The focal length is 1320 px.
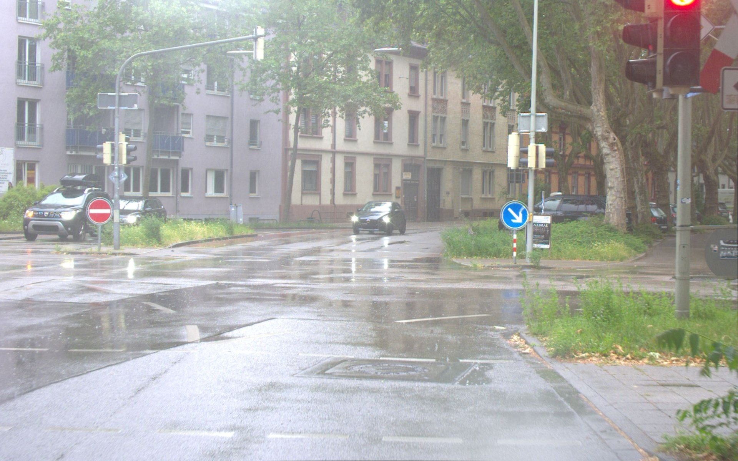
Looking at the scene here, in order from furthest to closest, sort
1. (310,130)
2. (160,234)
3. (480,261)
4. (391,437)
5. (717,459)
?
1. (310,130)
2. (160,234)
3. (480,261)
4. (391,437)
5. (717,459)

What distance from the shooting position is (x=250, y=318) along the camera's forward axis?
15.0 metres

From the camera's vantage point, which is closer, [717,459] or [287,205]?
[717,459]

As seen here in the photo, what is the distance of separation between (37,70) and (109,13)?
13.9ft

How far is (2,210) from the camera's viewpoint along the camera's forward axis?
162 ft

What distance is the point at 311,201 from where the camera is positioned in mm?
77093

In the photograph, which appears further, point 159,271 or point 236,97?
point 236,97

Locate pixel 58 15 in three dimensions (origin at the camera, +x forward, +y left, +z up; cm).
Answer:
(5981, 1399, 947)

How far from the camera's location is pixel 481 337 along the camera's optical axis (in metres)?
30.1

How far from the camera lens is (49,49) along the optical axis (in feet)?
196

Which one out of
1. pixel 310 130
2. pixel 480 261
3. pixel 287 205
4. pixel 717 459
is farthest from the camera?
pixel 287 205

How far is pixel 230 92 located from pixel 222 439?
63593mm

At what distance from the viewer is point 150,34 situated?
54057 mm

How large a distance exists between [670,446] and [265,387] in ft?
10.6

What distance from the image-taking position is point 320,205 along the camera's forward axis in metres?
77.8

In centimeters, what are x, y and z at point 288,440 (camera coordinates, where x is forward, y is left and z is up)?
(803, 47, -130)

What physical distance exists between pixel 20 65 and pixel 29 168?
4.52 m

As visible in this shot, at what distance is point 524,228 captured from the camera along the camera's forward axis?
30.4m

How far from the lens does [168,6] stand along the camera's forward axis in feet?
175

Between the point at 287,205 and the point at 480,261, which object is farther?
the point at 287,205

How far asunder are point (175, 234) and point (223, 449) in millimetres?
31110

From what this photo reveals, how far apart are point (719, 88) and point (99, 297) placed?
81.8 ft

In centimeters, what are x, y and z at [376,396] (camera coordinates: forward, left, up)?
(976, -7, -125)
